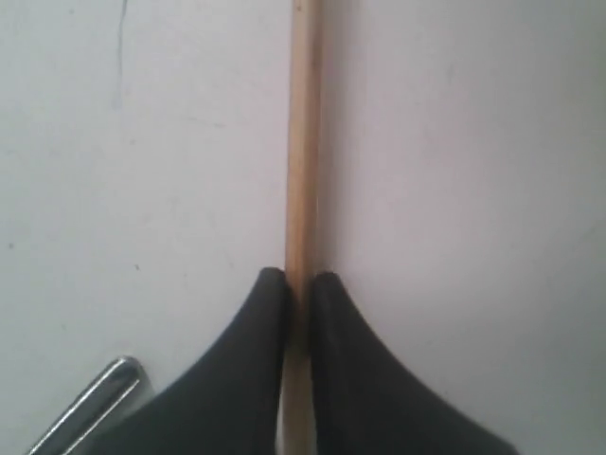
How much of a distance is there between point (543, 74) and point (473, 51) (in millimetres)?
22

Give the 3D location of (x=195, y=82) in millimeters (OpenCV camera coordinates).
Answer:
(-32, -37, 141)

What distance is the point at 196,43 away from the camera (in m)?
0.140

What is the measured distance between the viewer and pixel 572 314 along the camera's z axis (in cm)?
14.3

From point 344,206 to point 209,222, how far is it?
1.62 inches

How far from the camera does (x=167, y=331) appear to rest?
0.143 meters

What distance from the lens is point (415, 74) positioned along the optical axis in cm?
14.0

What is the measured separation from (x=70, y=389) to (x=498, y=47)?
165 millimetres

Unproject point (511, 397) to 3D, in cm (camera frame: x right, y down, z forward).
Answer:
(6.4, 5.8, 14.4)

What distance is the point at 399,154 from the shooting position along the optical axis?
0.142 m

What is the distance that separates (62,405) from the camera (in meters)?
0.144

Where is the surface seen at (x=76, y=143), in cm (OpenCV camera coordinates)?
(-6.8, -1.9, 14.2)

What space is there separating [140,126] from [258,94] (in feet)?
0.122

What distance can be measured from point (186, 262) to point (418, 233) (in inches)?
2.81

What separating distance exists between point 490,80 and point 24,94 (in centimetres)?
14.0

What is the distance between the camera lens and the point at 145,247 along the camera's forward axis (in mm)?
142

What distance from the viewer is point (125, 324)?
14.3 centimetres

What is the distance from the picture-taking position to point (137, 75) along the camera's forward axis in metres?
0.141
